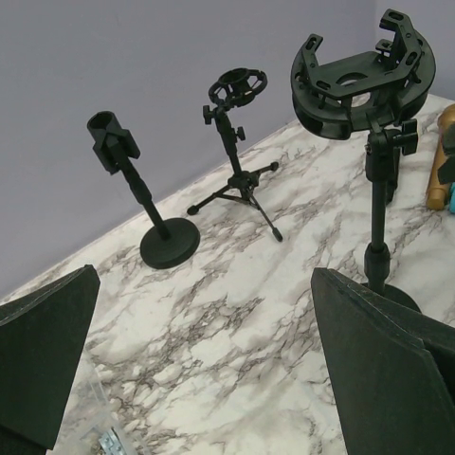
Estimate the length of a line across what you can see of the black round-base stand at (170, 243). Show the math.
True size ~ 10.8 cm
Edge pixels: (142, 258), (197, 229)
Size in pixels = sqrt((197 - 142)**2 + (258 - 229)**2) = 62 px
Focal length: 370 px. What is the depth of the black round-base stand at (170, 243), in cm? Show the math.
Distance from the camera = focal length * true size / size in pixels = 370 * 10.8 / 62 = 64.5 cm
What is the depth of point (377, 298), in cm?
10.7
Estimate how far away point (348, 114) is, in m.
0.278
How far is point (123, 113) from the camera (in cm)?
64.0
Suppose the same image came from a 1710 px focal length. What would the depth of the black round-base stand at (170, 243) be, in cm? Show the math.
Distance from the camera = focal length * true size / size in pixels = 1710 * 10.8 / 62 = 297.9 cm
